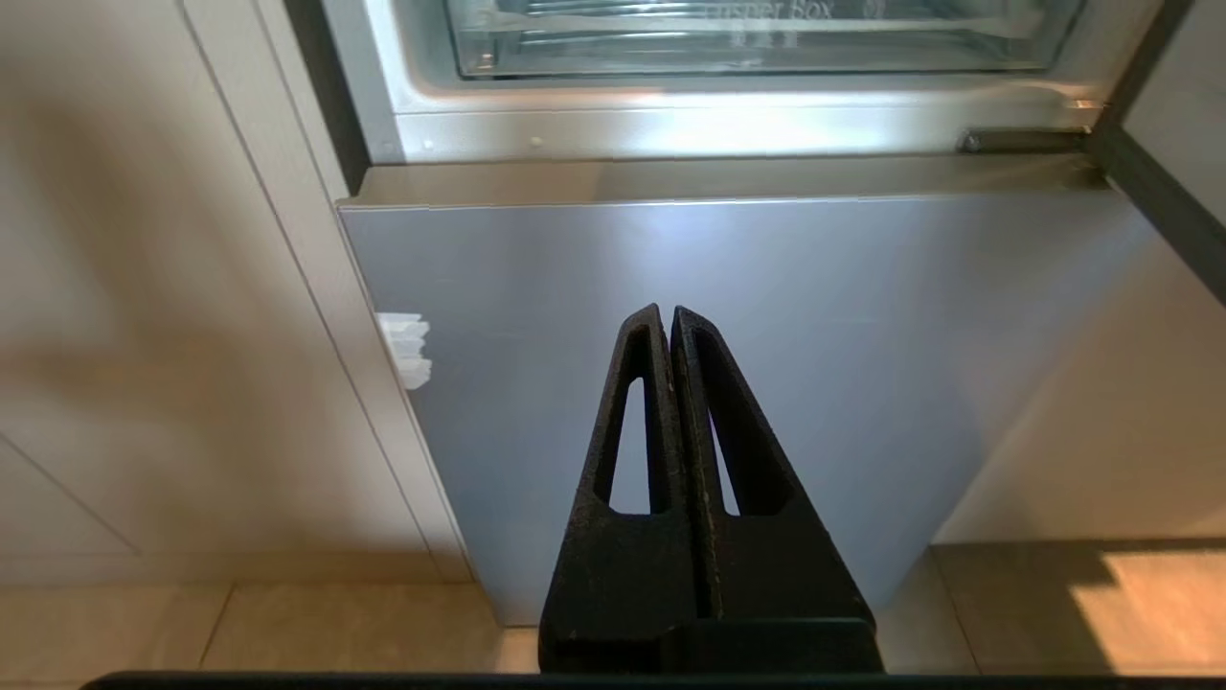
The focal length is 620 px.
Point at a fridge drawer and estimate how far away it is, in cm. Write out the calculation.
Position in the image: (757, 48)
Opposite edges: (450, 40), (1064, 40)
Span in pixels = 1064 - 450 = 614 px
Actual span ≈ 44.9 cm
Distance from the camera = focal length · actual span / span in pixels = 620 · 44.9 / 614 = 45.3 cm
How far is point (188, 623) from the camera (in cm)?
95.8
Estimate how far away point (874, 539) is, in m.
0.792
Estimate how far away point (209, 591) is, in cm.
99.6
